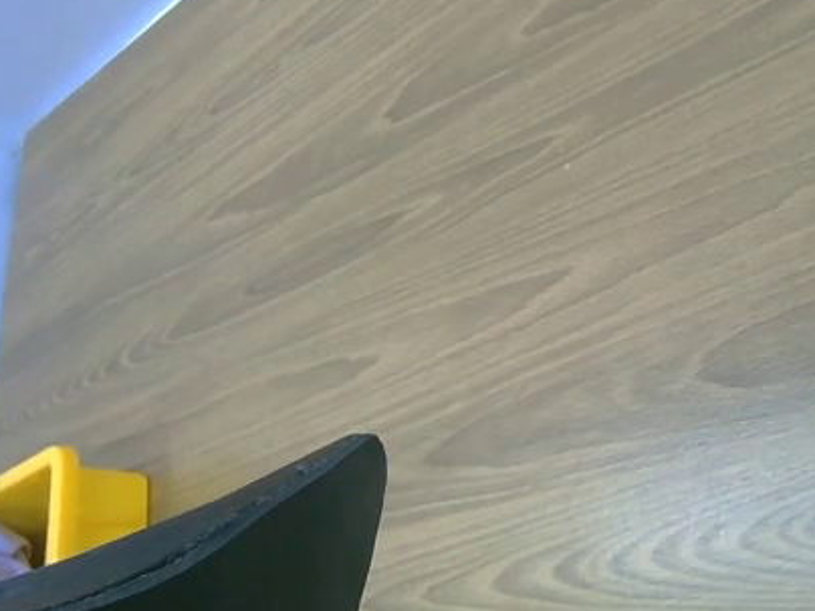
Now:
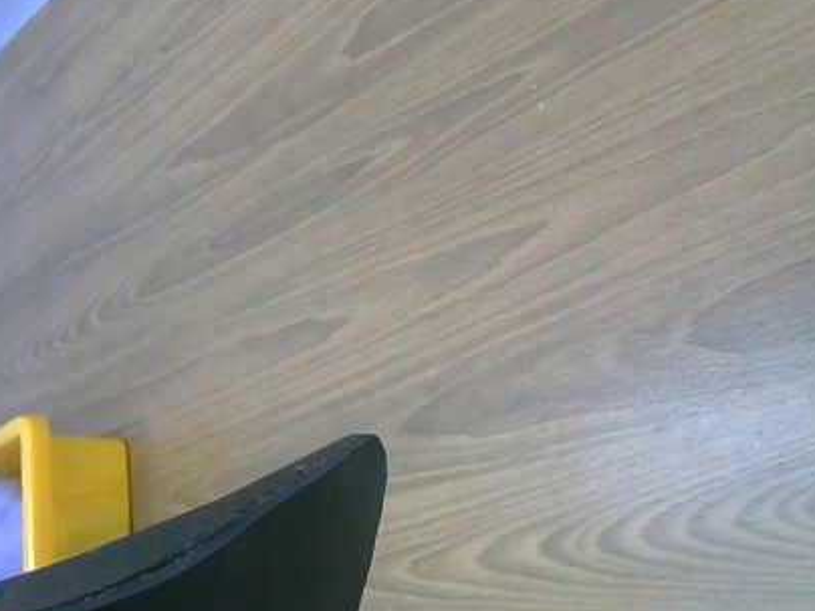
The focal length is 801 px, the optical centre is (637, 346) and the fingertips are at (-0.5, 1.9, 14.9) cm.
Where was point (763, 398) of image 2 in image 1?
[767, 428]
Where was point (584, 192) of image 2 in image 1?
[605, 243]
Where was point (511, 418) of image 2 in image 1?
[530, 449]
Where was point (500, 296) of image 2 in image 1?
[524, 337]
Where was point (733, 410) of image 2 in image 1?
[739, 439]
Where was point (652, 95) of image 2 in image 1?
[670, 158]
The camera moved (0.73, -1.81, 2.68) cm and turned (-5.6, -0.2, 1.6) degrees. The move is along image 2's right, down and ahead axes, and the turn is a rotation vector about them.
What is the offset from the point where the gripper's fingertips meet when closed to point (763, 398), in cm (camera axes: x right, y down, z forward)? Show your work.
In image 1: (767, 428)
Lens distortion: small
Corrected for the turn = (767, 428) rotated by (5.6, 0.2, -1.6) degrees = (770, 346)
Parallax in y = 346 - 398 = -52 px
Pixels from centre = 346 - 346 = 0 px
Depth = (focal length * move down - pixels from centre * move ahead) / parallax = (801 * (-1.81) - 0 * 2.68) / (-52) = (-1449.81 - 0) / (-52) = -1449.81 / (-52) = 27.9 cm
Right of the camera = (x - centre x) * depth / focal length = (763 - 637) * 27.9 / 801 = 4.4 cm
Down from the camera = (y - centre y) * depth / focal length = (398 - 346) * 27.9 / 801 = 1.8 cm
From the fingertips = (right, down, depth) - fingertips = (4.4, 1.8, 27.9) - (-0.5, 1.9, 14.9) = (4.9, -0.1, 13.0) cm
Between the fingers? no
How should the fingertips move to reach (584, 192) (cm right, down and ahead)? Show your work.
In image 1: (605, 243)
Lens distortion: small
Corrected for the turn = (605, 243) rotated by (5.6, 0.2, -1.6) degrees = (603, 163)
Parallax in y = 163 - 192 = -29 px
Pixels from centre = 163 - 346 = -183 px
Depth = (focal length * move down - pixels from centre * move ahead) / parallax = (801 * (-1.81) - (-183) * 2.68) / (-29) = (-1449.81 - (-490.44)) / (-29) = -959.37 / (-29) = 33.1 cm
Right of the camera = (x - centre x) * depth / focal length = (584 - 637) * 33.1 / 801 = -2.2 cm
Down from the camera = (y - centre y) * depth / focal length = (192 - 346) * 33.1 / 801 = -6.4 cm
From the fingertips = (right, down, depth) - fingertips = (-2.2, -6.4, 33.1) - (-0.5, 1.9, 14.9) = (-1.7, -8.3, 18.2) cm
Between the fingers? no
